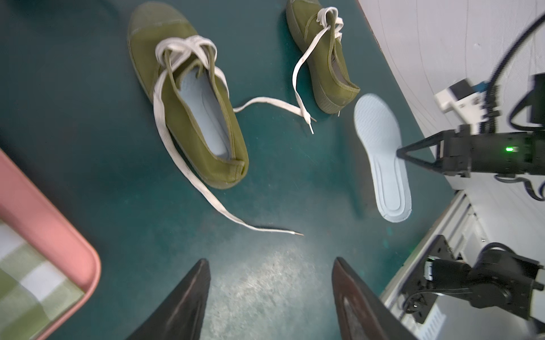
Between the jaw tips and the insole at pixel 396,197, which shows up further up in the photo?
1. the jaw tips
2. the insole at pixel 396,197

2. the insole at pixel 396,197

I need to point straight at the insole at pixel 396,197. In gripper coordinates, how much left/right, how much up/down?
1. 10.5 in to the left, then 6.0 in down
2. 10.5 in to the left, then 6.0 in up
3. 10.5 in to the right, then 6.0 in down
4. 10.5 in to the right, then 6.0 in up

3. 10.5 in to the right, then 6.0 in down

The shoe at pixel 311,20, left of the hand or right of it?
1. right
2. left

1. right

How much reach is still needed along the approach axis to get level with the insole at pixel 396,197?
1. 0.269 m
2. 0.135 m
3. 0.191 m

1. 0.269 m

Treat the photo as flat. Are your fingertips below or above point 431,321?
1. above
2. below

1. above

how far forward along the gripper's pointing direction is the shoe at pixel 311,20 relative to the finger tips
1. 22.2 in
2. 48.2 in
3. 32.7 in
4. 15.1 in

4. 15.1 in

